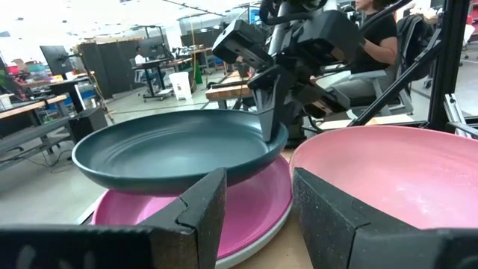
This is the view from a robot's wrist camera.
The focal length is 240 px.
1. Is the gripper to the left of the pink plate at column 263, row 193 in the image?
Yes
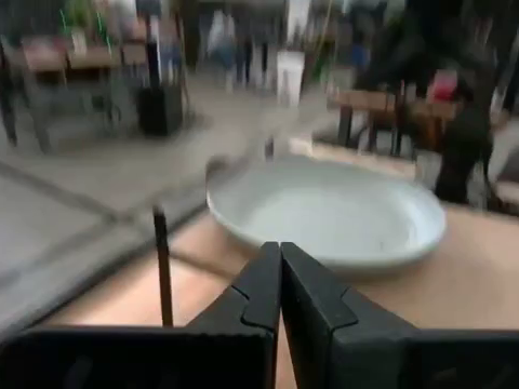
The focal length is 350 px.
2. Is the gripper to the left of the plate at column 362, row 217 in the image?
Yes
